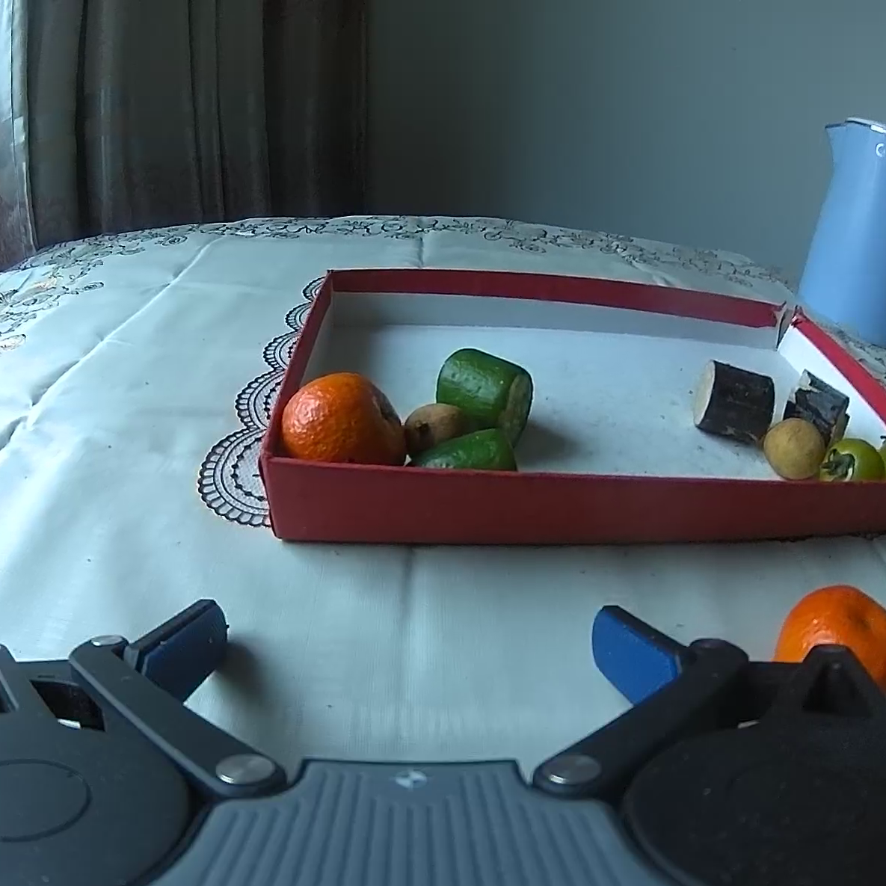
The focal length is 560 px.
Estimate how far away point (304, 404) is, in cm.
17.5
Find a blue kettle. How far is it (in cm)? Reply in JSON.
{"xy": [867, 278], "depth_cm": 39.0}
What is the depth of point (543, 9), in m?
0.848
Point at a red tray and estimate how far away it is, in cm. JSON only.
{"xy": [631, 356], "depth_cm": 30.0}
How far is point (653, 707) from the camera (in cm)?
7.3
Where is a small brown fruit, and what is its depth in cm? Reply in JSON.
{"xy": [431, 427], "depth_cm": 19.5}
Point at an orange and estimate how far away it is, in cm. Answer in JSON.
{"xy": [336, 419], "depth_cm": 17.2}
